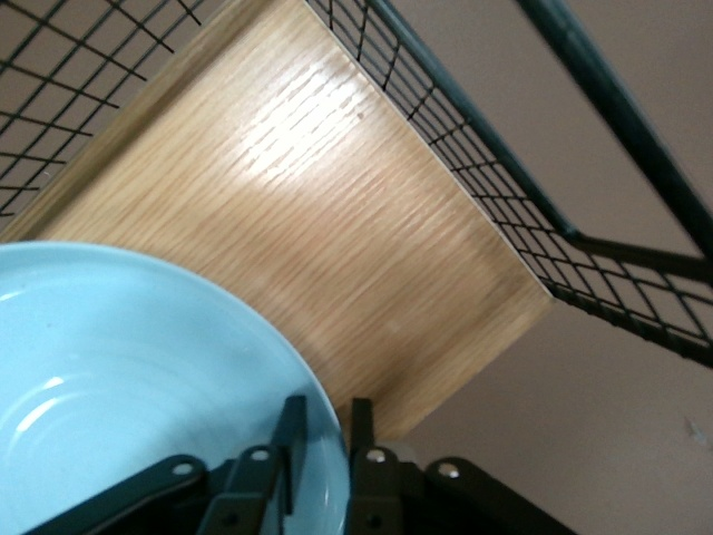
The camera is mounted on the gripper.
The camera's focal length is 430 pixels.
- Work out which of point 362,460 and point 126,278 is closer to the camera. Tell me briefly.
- Looks like point 362,460.
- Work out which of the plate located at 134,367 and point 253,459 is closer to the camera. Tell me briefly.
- Looks like point 253,459.
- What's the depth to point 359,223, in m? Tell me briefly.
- 0.150 m.
